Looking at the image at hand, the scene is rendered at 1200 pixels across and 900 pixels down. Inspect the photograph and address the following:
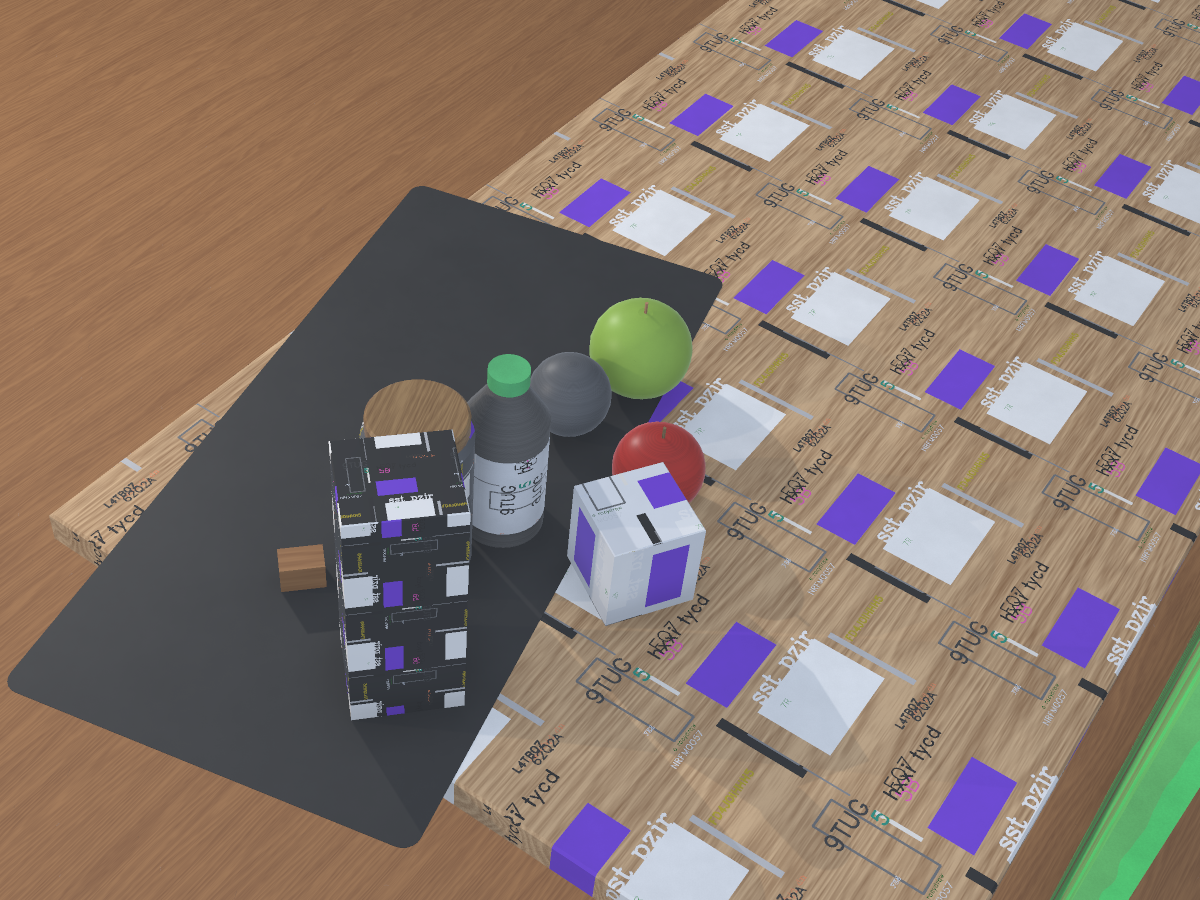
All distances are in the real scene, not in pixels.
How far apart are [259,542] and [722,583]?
0.342 m

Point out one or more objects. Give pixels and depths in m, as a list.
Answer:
- box (635,543): 1.104 m
- bottle (509,455): 1.124 m

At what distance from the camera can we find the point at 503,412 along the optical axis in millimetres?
1112

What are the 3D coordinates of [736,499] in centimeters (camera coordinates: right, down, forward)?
(10.6, 3.8, 124.8)

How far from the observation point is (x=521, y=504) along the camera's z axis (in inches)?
45.86

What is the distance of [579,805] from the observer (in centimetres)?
104.7

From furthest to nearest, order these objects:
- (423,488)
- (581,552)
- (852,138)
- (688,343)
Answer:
(852,138) > (688,343) > (581,552) > (423,488)

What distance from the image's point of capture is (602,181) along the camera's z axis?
4.994ft

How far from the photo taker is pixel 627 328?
4.157ft

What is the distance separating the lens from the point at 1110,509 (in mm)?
1273

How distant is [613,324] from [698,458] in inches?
5.64

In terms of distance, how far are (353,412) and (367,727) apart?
0.987ft

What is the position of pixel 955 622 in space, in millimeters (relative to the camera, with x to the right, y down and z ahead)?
(261, 127, 1180)

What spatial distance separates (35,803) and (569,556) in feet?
2.671

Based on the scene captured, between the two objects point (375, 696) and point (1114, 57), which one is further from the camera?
point (1114, 57)

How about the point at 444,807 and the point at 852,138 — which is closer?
the point at 852,138

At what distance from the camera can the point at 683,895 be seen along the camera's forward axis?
1008 millimetres

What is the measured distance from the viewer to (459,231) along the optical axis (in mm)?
1452
